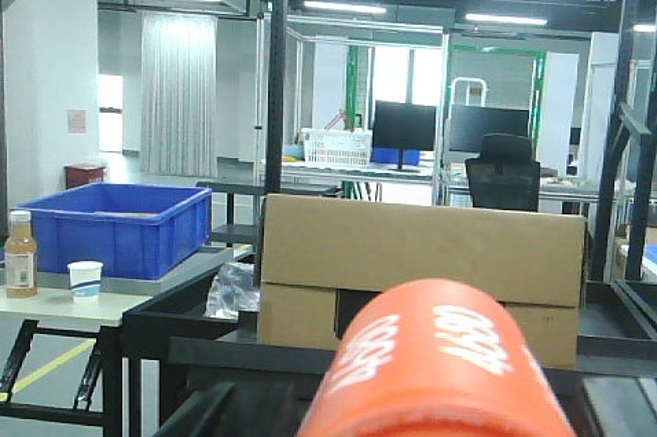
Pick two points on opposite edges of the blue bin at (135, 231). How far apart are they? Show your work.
Physical span ~ 46.2 cm
Endpoints: (32, 228), (210, 234)
Span in pixels = sqrt((210 - 32)**2 + (234 - 228)**2) = 178 px
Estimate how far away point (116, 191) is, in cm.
179.5
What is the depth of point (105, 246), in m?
1.49
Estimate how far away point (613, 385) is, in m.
0.10
